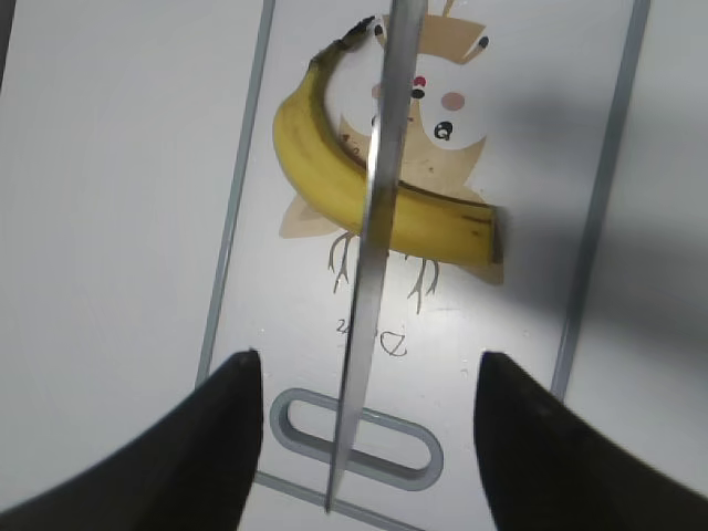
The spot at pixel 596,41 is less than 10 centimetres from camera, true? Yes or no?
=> no
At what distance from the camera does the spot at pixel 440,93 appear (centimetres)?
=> Looks like 31.7 centimetres.
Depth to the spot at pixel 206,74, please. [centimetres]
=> That's 36.3 centimetres.
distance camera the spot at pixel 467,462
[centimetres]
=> Its depth is about 32.3 centimetres.
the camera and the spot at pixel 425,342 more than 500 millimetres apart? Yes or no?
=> no
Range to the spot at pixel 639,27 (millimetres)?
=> Its depth is about 292 millimetres.
